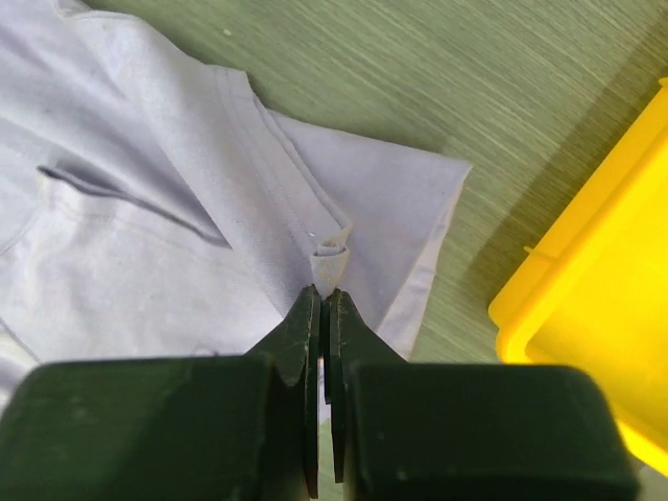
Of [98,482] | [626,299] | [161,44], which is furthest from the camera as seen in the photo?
[626,299]

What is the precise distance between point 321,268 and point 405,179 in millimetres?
116

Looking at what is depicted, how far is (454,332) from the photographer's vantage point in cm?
27.8

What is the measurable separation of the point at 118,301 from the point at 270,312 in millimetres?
98

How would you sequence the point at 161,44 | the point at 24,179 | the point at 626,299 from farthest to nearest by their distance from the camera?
the point at 626,299 > the point at 24,179 > the point at 161,44

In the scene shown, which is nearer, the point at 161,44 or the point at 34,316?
the point at 161,44

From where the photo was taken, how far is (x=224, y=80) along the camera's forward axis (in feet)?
0.739

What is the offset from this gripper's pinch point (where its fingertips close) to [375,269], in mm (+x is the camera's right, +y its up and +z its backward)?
(26, 7, -87)

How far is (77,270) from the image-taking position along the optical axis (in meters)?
0.255

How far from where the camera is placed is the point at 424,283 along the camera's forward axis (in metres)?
0.257

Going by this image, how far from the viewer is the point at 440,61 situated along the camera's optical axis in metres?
0.242

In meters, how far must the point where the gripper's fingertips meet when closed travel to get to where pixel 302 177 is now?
0.093

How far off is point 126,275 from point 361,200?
155 millimetres

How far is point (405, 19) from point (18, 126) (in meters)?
0.235

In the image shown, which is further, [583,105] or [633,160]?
[583,105]

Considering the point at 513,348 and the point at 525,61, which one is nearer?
the point at 513,348

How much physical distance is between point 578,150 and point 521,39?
7.8cm

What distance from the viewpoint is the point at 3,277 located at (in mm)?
252

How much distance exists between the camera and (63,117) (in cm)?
23.8

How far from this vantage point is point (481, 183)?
258 mm

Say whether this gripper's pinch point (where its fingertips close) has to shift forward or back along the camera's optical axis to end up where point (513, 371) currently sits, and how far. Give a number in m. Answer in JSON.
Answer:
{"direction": "back", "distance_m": 0.116}

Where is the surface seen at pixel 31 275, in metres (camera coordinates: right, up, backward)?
(-0.190, -0.016, -0.253)

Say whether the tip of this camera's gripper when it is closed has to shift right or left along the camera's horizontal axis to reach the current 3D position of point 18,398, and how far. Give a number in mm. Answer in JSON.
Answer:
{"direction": "left", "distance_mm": 23}

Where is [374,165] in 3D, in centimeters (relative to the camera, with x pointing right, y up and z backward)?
(2.3, 5.0, -23.9)

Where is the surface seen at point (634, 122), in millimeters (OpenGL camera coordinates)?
(186, 79, -252)

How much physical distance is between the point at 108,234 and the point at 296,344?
0.692 feet

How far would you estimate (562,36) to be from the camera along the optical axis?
0.243 meters
